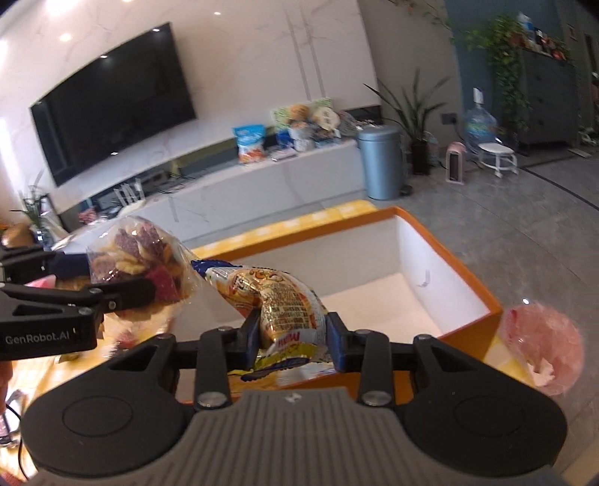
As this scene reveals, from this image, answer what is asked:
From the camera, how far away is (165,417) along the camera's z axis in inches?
1.90

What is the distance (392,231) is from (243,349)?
0.320m

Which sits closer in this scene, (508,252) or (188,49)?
(508,252)

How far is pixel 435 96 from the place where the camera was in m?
1.651

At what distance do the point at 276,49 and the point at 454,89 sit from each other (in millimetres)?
1348

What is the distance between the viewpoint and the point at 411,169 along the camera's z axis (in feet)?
5.721

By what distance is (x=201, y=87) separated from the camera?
1.439 m

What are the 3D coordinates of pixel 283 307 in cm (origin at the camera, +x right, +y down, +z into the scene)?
(-0.6, 2.5, 12.5)

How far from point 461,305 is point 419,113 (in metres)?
1.802

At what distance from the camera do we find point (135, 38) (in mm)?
1089

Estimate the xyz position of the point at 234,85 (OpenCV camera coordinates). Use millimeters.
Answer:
(-374, -1017, 1471)

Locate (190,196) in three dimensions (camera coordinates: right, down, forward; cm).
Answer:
(-61.4, -32.0, 153.3)

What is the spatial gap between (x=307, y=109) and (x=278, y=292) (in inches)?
67.09

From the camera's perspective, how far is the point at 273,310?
0.122m

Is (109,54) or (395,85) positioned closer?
(109,54)

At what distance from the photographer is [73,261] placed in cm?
17.2

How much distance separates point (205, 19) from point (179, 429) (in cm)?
192.6

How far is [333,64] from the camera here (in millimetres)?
1483

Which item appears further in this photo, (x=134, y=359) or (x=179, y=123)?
(x=179, y=123)

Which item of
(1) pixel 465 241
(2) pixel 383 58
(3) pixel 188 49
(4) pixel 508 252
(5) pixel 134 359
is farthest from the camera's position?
(2) pixel 383 58

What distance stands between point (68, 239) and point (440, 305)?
219.8cm

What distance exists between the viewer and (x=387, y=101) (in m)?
1.587

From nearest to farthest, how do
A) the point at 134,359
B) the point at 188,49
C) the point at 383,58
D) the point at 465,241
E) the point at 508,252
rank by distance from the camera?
the point at 134,359 < the point at 508,252 < the point at 465,241 < the point at 188,49 < the point at 383,58
